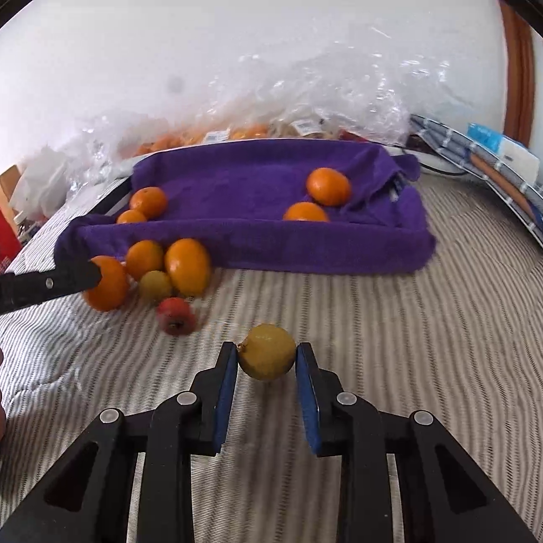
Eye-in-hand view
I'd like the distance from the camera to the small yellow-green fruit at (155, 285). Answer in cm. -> Roughly 16.9 centimeters.
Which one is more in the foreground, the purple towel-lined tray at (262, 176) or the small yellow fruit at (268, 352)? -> The small yellow fruit is nearer the lens.
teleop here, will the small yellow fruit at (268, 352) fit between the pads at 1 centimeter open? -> No
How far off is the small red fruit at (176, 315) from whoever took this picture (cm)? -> It's about 15.1 centimeters away.
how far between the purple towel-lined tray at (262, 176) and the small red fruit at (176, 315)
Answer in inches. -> Straight line: 8.4 inches.
